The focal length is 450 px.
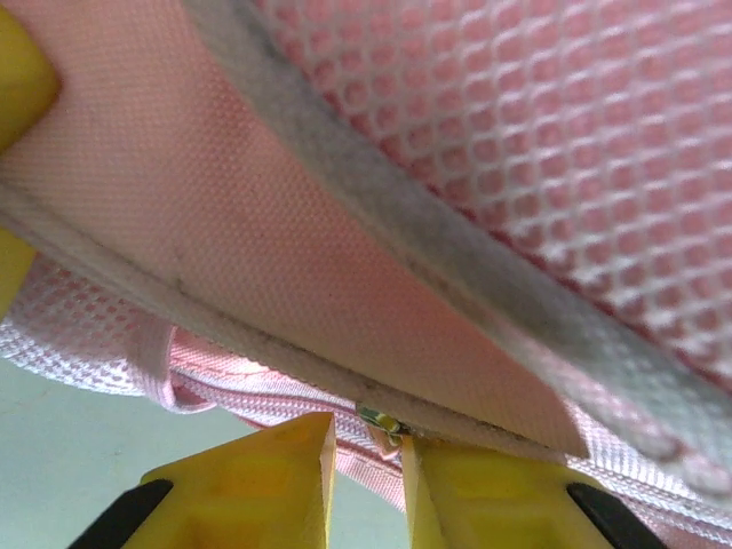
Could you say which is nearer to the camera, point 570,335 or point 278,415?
point 570,335

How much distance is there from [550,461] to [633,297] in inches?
1.20

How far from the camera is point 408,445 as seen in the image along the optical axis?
0.079 meters

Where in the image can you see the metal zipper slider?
(383, 421)

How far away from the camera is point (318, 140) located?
56 mm

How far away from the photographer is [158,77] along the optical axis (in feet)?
0.203

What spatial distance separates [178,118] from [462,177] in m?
0.040

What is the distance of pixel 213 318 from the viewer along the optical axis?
0.218 ft

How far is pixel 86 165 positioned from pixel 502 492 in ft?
0.243

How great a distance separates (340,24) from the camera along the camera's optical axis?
0.174 feet

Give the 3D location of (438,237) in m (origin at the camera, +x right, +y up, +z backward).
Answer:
(0.010, 0.004, -0.056)

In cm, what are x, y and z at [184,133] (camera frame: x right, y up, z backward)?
(-2.5, 2.0, -6.3)

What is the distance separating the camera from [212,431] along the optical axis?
0.165 metres

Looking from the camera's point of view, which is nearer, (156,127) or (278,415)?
(156,127)

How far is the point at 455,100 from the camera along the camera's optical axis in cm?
5.3

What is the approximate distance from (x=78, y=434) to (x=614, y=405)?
19.7 cm

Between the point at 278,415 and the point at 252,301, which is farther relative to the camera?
the point at 278,415

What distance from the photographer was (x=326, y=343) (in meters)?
0.067
